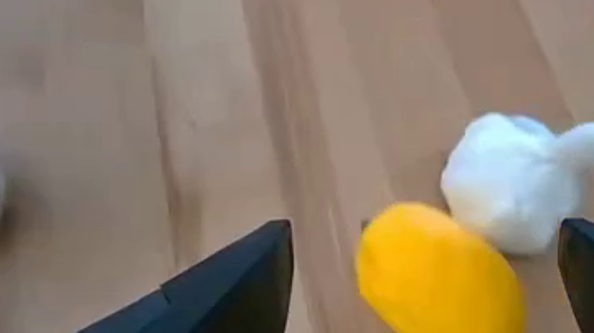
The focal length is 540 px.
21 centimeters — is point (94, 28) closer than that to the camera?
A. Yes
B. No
B
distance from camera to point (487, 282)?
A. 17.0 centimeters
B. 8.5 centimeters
A
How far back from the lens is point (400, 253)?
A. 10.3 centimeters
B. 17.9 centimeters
B
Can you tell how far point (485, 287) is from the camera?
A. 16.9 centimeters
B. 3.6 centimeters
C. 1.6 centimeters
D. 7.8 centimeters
A
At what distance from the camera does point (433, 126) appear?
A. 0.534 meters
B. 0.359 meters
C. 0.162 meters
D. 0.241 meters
D
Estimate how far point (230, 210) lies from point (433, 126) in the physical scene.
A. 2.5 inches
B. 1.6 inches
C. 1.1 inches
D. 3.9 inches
D
